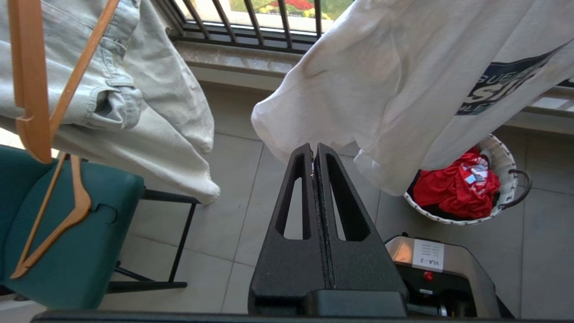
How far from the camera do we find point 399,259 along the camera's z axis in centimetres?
96.6

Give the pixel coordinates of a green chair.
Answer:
(76, 242)
